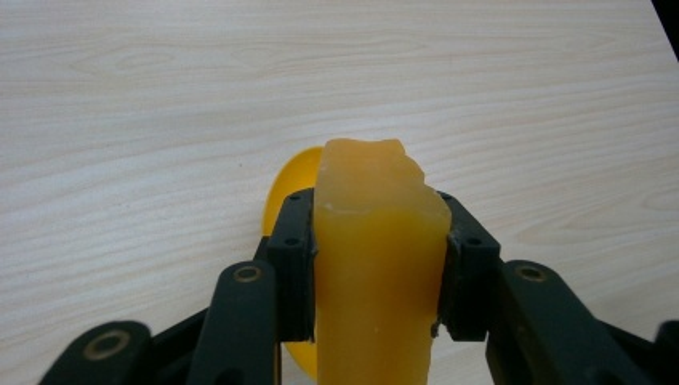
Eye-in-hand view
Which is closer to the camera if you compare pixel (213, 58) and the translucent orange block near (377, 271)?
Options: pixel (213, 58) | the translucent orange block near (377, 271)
the translucent orange block near (377, 271)
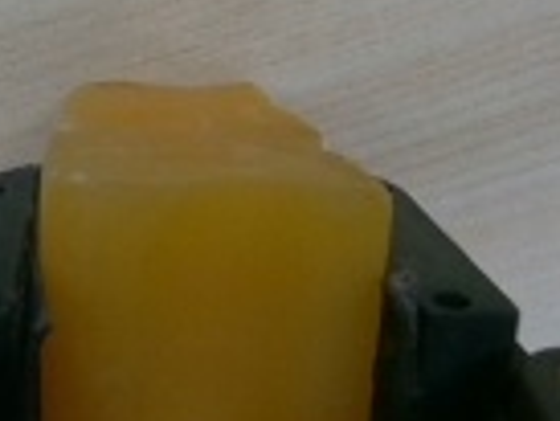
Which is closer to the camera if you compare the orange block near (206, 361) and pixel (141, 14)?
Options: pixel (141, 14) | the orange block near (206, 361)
the orange block near (206, 361)
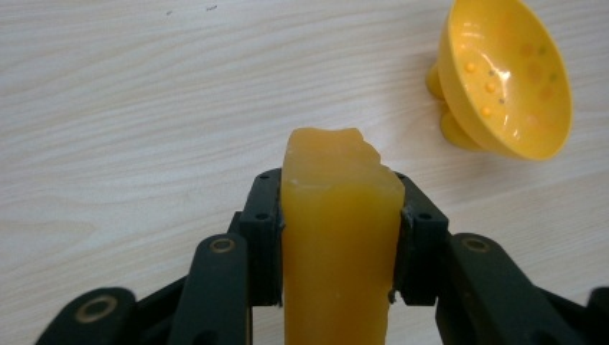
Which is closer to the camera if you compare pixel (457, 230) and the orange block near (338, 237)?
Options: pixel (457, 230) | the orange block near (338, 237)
the orange block near (338, 237)
